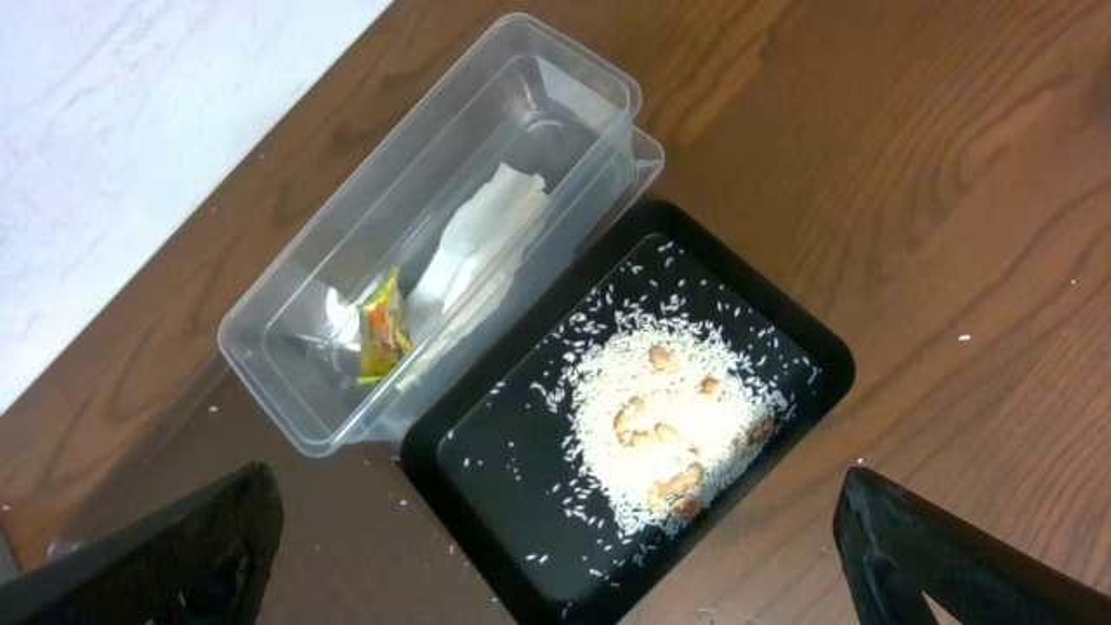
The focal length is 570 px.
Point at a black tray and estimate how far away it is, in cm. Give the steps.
Location: (492, 426)
Edges: (475, 566), (761, 277)
Size in the image = √((761 − 475)² + (566 − 277)²) = 407 px
Real size ≈ 28.6 cm
Distance = focal length × real size ÷ size in the image = 570 × 28.6 ÷ 407 = 40.1 cm
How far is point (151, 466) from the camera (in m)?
0.49
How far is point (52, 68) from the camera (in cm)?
41.6
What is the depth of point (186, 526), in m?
0.07
